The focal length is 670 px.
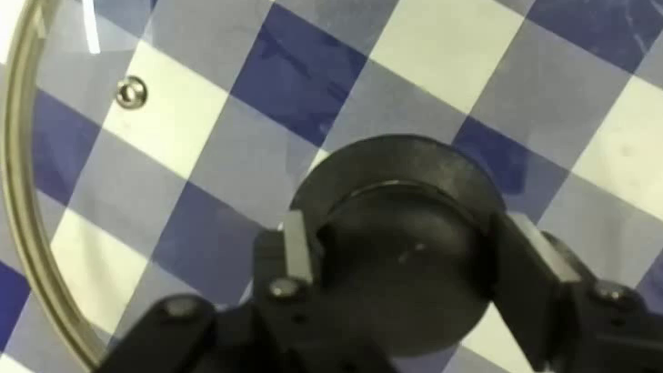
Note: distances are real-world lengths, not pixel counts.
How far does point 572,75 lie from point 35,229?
7.63 inches

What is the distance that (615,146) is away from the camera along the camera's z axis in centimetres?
25.1

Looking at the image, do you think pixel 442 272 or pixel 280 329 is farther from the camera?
pixel 442 272

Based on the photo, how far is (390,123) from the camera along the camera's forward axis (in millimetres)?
259

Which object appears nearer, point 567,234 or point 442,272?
point 442,272

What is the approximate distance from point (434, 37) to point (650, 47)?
7.4cm

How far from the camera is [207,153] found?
10.61 inches

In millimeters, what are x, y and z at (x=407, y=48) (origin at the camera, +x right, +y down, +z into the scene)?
(28, -52, 253)

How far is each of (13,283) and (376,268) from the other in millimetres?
206

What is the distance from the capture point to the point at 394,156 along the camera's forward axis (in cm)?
17.1

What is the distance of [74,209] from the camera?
0.281 meters

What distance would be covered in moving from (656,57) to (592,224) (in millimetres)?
63

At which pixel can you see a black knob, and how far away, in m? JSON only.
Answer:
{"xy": [409, 279], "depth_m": 0.155}

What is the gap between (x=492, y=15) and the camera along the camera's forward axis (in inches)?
9.77

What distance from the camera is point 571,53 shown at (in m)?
0.247

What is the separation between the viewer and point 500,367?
270 millimetres

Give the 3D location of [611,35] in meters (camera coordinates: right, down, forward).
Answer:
(0.099, -0.054, 0.245)

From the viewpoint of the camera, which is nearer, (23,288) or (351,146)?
(351,146)
